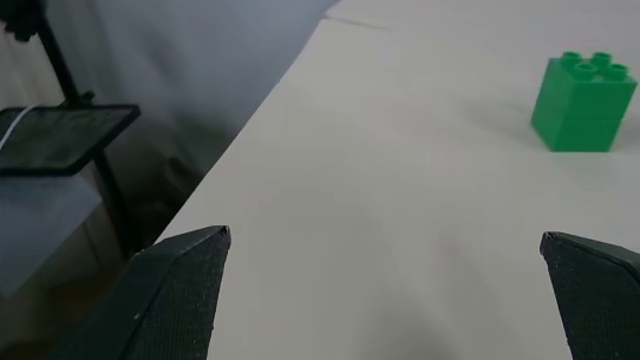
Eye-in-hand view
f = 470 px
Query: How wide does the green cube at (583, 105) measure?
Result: 1.8 inches.
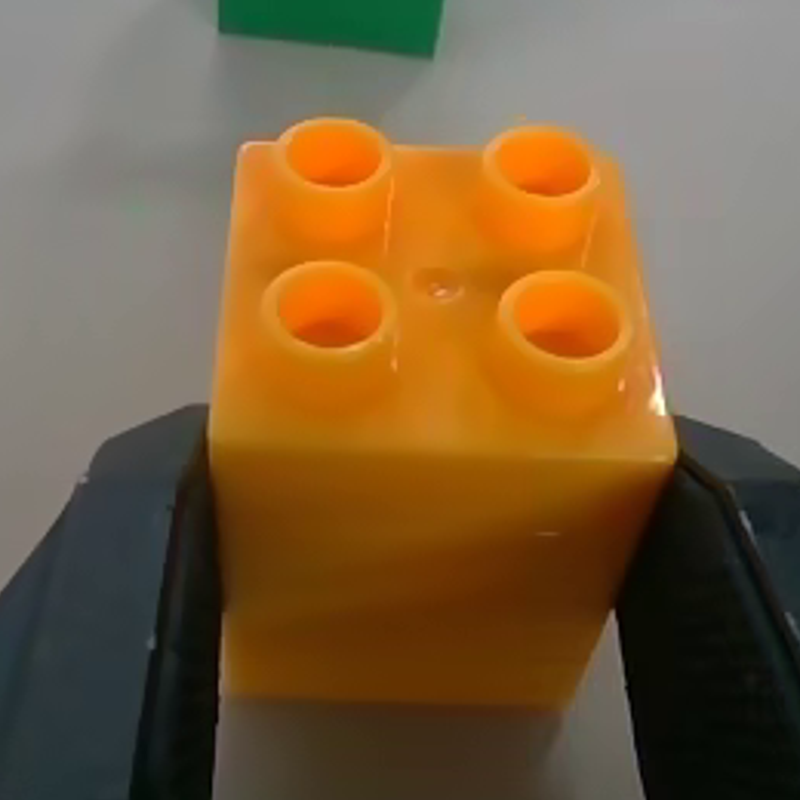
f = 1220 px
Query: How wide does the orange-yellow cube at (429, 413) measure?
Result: 1.2 inches.
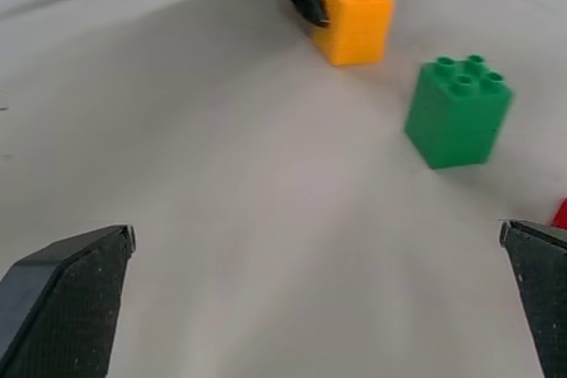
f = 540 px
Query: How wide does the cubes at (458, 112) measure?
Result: 1.6 inches.
